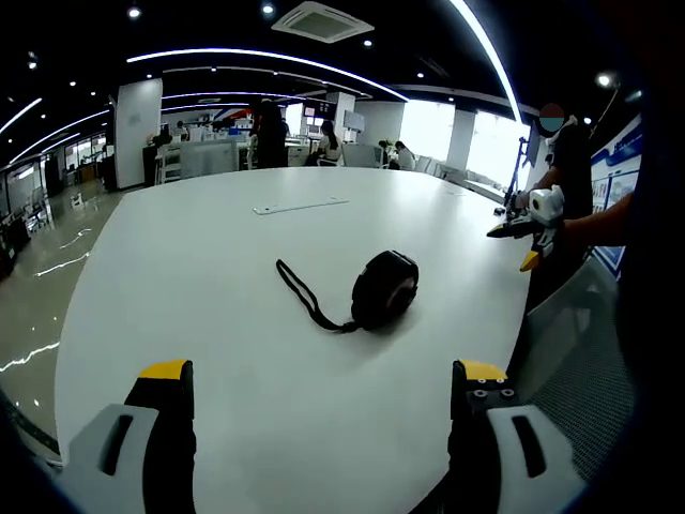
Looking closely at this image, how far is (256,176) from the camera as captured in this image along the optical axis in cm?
91.1

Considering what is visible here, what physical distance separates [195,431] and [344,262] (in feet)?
1.067

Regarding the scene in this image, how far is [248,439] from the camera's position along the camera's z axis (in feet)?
0.443

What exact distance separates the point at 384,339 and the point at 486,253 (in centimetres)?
46.6

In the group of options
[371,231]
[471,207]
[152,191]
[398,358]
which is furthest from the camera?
[471,207]

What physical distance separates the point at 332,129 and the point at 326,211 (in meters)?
3.152

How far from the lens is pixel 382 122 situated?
566.6 centimetres

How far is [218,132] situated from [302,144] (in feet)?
9.518

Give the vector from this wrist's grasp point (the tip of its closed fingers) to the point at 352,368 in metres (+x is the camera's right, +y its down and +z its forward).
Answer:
(0.017, 0.052, 0.099)

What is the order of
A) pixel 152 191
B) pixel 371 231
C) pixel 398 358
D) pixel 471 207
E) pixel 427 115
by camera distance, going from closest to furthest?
pixel 398 358, pixel 371 231, pixel 152 191, pixel 471 207, pixel 427 115

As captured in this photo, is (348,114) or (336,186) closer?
(336,186)

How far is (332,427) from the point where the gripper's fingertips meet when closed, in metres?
0.095

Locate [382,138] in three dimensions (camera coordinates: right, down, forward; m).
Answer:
(1.440, -3.529, 5.714)

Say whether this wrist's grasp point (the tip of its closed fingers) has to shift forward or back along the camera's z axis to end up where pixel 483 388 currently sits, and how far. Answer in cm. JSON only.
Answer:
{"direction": "back", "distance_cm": 4.4}

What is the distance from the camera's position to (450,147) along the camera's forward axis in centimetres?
451.1

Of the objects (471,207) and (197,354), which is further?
(471,207)

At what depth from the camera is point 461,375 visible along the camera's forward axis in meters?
0.086

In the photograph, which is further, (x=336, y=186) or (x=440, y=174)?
(x=440, y=174)

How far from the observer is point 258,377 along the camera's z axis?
0.191m

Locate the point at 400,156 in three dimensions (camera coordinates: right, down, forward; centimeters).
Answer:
(134.0, -205.3, 396.6)

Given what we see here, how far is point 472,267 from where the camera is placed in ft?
1.435

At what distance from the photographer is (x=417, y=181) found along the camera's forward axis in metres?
1.373

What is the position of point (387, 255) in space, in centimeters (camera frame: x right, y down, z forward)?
(6.3, -0.7, 25.3)

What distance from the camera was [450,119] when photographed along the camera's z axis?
4.241 meters

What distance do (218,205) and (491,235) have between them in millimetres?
700

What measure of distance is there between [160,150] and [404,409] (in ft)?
12.412

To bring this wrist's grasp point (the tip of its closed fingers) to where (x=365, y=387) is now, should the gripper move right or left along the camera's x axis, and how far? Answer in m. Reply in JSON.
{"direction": "right", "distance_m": 0.029}
